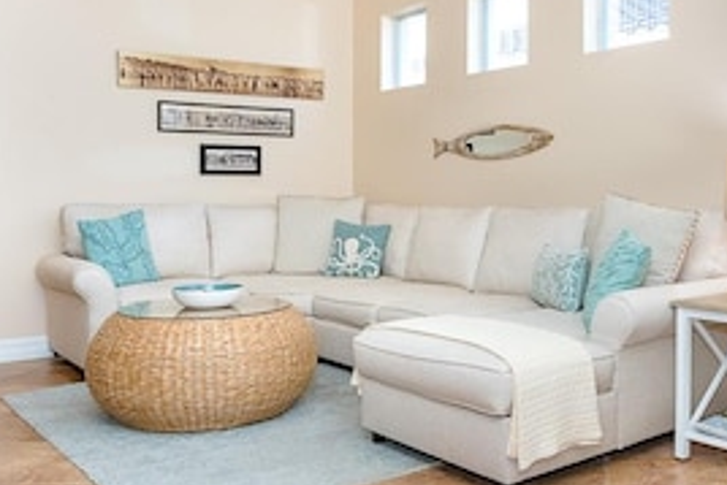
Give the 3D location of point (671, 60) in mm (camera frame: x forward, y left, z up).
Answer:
(3645, -1539, 909)

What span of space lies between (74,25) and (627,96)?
11.6 ft

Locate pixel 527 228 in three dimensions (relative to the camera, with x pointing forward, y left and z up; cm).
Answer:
(415, -90, 8)

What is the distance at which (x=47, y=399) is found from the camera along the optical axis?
13.9ft

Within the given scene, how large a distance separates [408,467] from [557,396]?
2.20 feet

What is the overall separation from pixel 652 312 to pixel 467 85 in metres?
2.62

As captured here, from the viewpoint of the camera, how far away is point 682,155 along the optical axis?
361 cm

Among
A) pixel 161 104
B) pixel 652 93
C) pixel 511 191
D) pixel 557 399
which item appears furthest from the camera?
pixel 161 104

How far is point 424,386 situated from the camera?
288 centimetres

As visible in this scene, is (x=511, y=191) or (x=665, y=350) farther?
(x=511, y=191)

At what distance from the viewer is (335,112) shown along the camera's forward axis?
6263mm

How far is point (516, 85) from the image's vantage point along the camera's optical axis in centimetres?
468

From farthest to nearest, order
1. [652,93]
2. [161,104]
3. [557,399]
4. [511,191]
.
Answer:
[161,104]
[511,191]
[652,93]
[557,399]

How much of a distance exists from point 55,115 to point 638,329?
399 centimetres

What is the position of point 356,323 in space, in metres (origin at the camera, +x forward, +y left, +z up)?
(4.31, 0.01, -0.43)

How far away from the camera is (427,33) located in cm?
545

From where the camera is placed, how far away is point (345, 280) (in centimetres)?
504

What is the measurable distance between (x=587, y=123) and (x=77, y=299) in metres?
2.98

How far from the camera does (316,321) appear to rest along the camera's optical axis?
467 cm

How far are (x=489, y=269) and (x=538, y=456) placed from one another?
1.83m

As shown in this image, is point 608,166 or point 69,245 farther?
point 69,245

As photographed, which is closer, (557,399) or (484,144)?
(557,399)

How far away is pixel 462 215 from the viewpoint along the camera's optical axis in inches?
185
